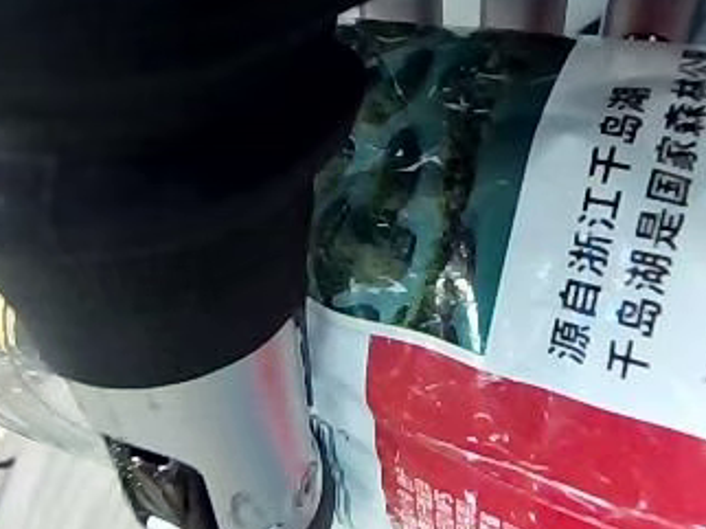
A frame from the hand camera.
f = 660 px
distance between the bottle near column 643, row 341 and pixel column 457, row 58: 4.1 cm
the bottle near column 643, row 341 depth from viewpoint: 7.0 cm
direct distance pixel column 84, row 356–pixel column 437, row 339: 3.7 cm
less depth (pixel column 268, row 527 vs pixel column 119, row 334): Pixel column 119, row 334
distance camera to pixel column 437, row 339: 7.7 cm
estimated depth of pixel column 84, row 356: 6.6 cm
